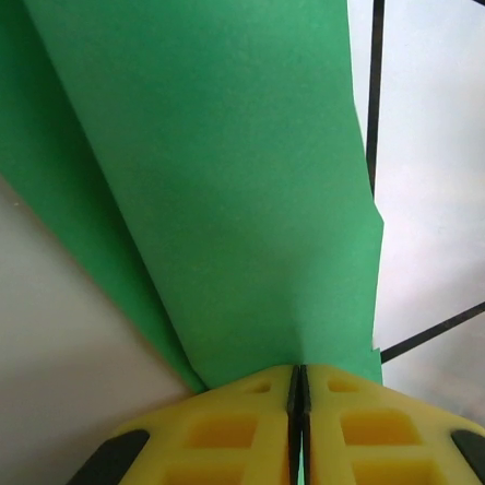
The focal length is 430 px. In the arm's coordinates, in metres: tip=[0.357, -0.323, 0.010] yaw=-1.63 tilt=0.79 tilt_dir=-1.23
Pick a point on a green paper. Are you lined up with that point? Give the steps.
Green paper: pixel (203, 72)
Spot straight below the gripper: (291, 377)
Offset right in the image ≈ -0.022 m
Offset up in the image ≈ 0.062 m
Image right, in the arm's axes = (cos(yaw), sin(yaw)) = (cos(-1.63), sin(-1.63)) = (-0.059, -0.998)
Image up, in the arm's axes = (-sin(yaw), cos(yaw)) = (0.998, -0.059)
Move = offset right · image right + offset up · image up = -0.022 · (-0.059, -0.998) + 0.062 · (0.998, -0.059) = (0.063, 0.018) m
Goal = tip + move = (0.357, -0.323) + (0.063, 0.018) = (0.420, -0.305) m
Distance to move = √(0.063² + 0.018²) = 0.066 m
Lined up (within 0.02 m)? 0.066 ≥ 0.02, so no
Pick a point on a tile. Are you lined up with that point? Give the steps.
Tile: pixel (461, 67)
Spot straight below the gripper: (291, 377)
Offset right in the image ≈ 0.063 m
Offset up in the image ≈ 0.073 m
Image right, in the arm's axes = (cos(yaw), sin(yaw)) = (cos(-1.63), sin(-1.63)) = (-0.059, -0.998)
Image up, in the arm's axes = (-sin(yaw), cos(yaw)) = (0.998, -0.059)
Move = offset right · image right + offset up · image up = 0.063 · (-0.059, -0.998) + 0.073 · (0.998, -0.059) = (0.069, -0.067) m
Goal = tip + move = (0.357, -0.323) + (0.069, -0.067) = (0.426, -0.390) m
Distance to move = √(0.069² + (-0.067)²) = 0.096 m
Lined up (within 0.02 m)? 0.096 ≥ 0.02, so no
